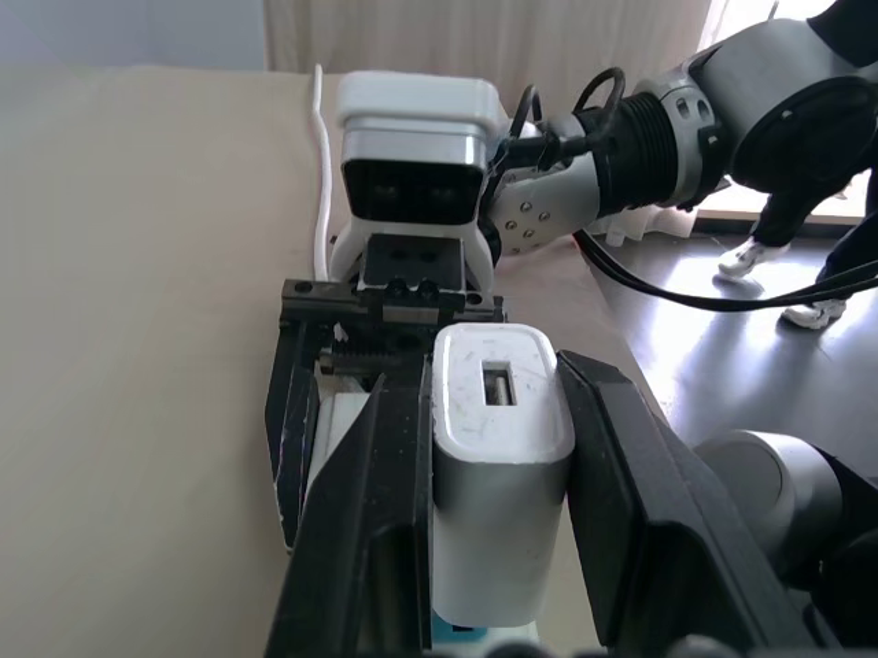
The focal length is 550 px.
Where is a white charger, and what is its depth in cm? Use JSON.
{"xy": [497, 454], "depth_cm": 7.7}
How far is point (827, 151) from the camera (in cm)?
24.5
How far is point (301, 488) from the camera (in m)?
0.15
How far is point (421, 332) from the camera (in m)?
0.18
